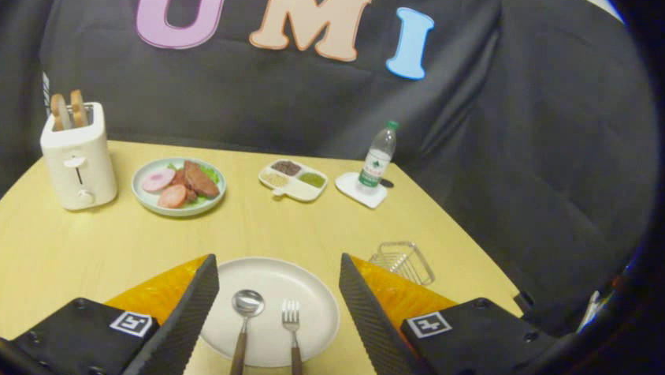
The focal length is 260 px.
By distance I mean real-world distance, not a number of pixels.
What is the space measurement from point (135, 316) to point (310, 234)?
443 mm

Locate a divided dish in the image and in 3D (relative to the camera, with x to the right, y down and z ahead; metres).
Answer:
(293, 180), at (-0.097, -0.020, 0.644)

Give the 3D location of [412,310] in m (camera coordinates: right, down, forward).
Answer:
(0.035, 0.058, 0.092)

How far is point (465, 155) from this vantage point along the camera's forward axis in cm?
118.0

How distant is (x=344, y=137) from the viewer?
94.4cm

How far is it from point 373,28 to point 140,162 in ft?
2.82

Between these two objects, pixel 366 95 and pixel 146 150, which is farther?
pixel 366 95

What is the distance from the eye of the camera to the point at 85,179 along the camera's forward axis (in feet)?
0.94

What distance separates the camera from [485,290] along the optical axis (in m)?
0.44

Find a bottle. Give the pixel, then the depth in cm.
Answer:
[378,158], 66.5 cm

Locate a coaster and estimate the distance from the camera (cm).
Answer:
[360, 190], 71.3 cm

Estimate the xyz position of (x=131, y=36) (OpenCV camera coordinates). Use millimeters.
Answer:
(-572, -501, 455)

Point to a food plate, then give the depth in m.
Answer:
[179,186], 0.422 m

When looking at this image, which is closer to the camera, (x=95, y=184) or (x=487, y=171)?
(x=95, y=184)

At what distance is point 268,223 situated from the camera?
488 mm

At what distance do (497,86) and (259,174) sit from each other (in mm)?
1152

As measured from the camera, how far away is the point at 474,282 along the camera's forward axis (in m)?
0.46

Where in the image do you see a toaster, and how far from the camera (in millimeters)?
[78,162], 261 millimeters

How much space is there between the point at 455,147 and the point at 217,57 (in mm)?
1126

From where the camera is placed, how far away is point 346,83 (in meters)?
0.81

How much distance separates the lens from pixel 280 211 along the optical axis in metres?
0.54

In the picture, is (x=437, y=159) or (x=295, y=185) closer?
(x=295, y=185)
